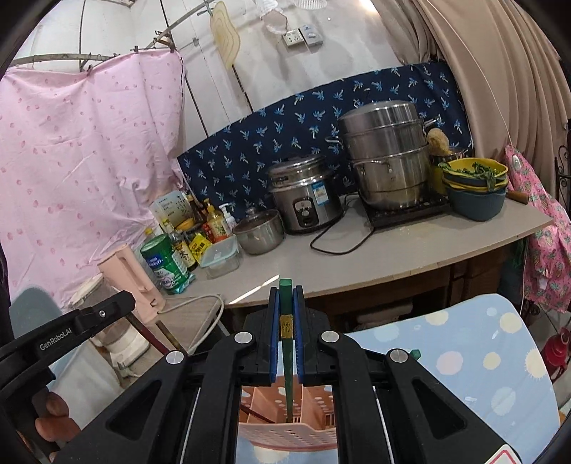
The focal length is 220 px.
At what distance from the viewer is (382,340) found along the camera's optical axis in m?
0.351

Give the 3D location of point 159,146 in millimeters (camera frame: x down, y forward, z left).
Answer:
(-445, 860, 606)

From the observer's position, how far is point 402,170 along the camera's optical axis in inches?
21.32

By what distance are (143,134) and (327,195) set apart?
859 millimetres

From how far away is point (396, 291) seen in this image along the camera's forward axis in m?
0.593

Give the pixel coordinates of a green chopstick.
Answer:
[287, 371]

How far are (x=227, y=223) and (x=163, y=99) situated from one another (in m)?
0.756

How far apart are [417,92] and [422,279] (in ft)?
2.589

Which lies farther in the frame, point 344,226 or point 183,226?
point 183,226

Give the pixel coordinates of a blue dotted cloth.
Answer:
(482, 356)

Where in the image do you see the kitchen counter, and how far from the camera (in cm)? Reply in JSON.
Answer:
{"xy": [375, 256], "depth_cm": 53.9}

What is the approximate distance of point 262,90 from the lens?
2.993 ft

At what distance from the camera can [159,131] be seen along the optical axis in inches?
33.83

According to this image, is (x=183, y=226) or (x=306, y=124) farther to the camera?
(x=183, y=226)

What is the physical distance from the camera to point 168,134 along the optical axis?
92.3 centimetres

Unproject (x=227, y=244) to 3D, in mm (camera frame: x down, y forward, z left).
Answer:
(16, 816, 224)

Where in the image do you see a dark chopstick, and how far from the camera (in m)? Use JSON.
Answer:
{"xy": [254, 413], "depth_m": 0.198}

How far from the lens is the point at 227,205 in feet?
3.648

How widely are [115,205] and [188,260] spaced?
1.290ft

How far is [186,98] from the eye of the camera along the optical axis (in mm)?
964

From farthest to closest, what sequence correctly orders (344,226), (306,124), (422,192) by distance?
(306,124) → (344,226) → (422,192)
